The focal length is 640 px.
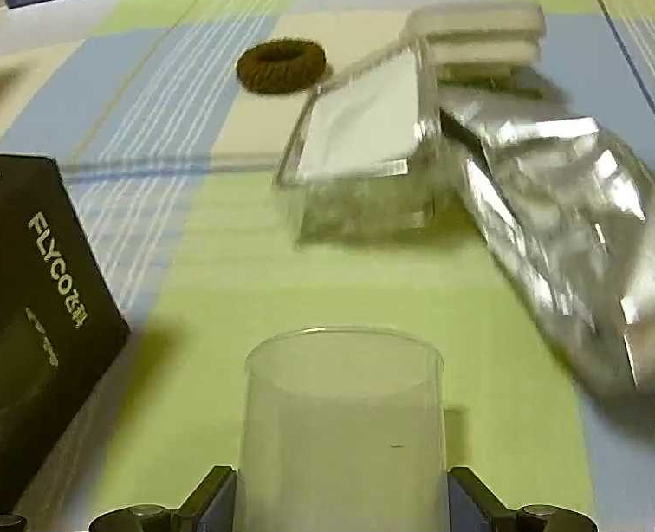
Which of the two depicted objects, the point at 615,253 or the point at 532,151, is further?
the point at 532,151

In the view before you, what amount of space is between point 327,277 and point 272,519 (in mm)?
130

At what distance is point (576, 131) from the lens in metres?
0.222

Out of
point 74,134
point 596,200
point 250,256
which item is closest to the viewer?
point 596,200

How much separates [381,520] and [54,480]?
122 mm

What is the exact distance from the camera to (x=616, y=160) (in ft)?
0.681

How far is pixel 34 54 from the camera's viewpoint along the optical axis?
437 mm

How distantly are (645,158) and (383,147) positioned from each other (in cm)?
13.6

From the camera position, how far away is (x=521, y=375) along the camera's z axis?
200 millimetres

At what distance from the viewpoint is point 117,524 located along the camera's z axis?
0.091 metres

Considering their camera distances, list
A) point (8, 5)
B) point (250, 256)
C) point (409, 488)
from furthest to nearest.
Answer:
1. point (8, 5)
2. point (250, 256)
3. point (409, 488)

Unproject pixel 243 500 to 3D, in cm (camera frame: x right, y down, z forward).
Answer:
(-1.8, 4.8, 12.6)

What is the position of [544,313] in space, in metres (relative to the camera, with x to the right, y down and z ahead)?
(0.070, 0.015, 0.202)

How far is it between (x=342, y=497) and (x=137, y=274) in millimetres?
160

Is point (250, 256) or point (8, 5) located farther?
point (8, 5)

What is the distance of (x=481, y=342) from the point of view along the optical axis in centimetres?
21.1

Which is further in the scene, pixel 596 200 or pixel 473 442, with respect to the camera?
pixel 596 200

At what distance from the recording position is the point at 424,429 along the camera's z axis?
13.6 centimetres

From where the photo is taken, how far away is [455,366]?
20.6cm

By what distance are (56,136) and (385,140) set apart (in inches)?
8.16

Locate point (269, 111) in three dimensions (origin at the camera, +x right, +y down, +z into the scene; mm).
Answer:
(-30, -80, 329)

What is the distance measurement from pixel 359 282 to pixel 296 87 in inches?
5.81

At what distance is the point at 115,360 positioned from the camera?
0.222 metres
